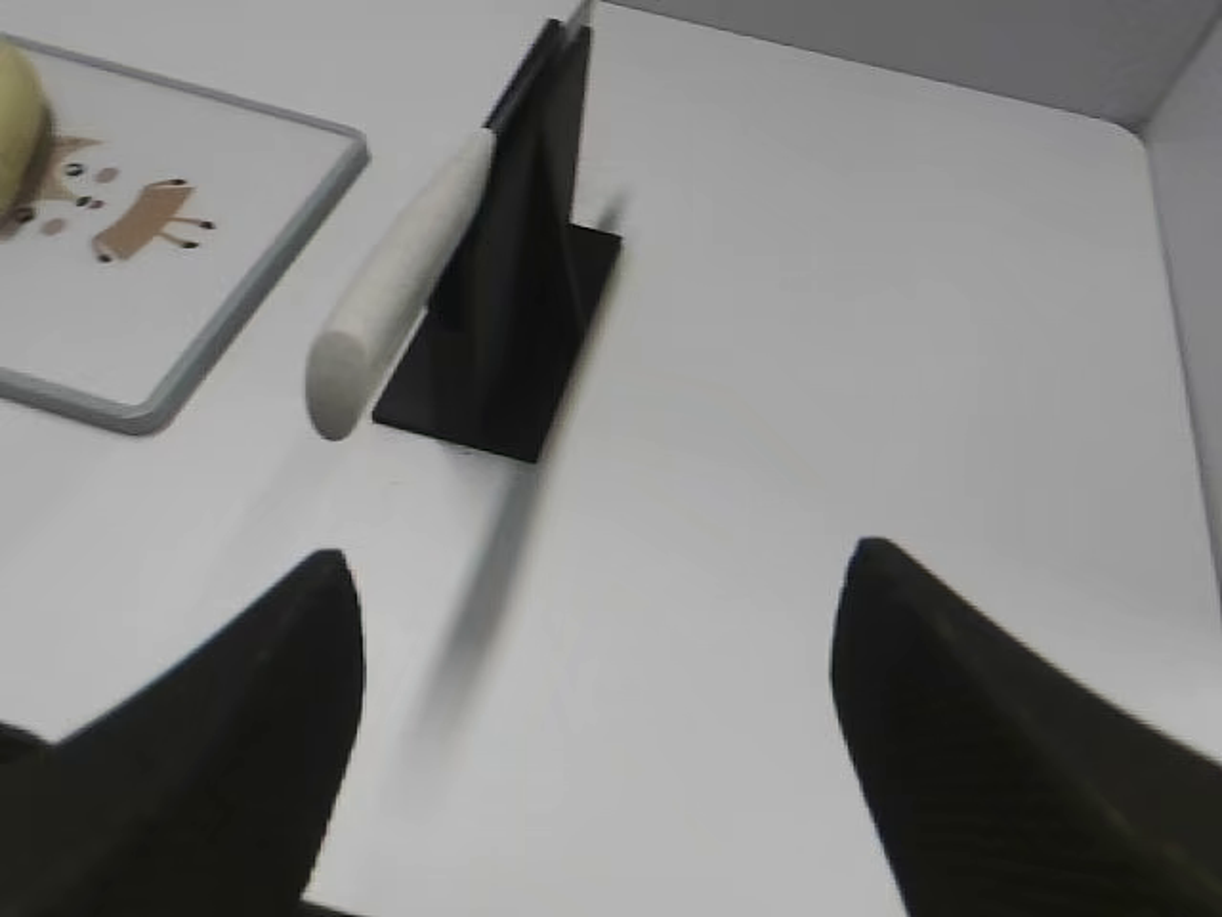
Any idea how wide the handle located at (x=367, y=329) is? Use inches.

Best guess: 0.8 inches.

